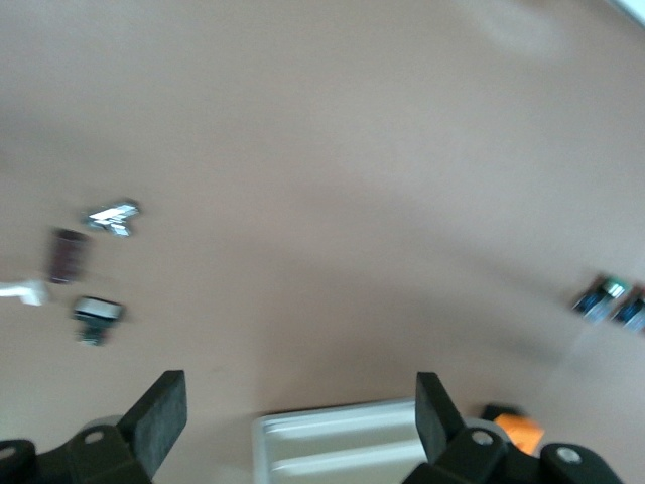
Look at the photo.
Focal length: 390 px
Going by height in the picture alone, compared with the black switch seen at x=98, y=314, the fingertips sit lower.
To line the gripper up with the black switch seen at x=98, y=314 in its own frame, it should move 0.274 m left and 0.050 m down.
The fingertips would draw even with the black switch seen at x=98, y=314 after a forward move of 0.316 m.
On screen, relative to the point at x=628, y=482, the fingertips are higher.
